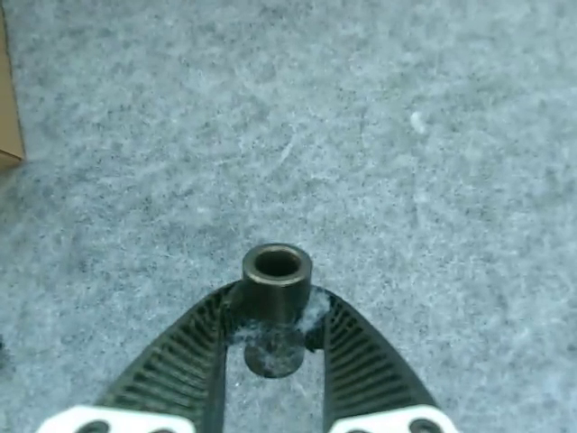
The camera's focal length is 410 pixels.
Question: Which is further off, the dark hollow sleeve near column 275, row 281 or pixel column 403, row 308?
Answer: Pixel column 403, row 308.

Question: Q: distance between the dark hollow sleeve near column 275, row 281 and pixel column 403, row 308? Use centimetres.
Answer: 6.9 centimetres.

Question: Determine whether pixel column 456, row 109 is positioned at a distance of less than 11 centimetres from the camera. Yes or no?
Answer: No.

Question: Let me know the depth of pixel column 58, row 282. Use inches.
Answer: 7.0 inches.

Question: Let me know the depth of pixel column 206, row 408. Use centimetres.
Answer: 8.0 centimetres.

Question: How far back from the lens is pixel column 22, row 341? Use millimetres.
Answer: 175 millimetres.

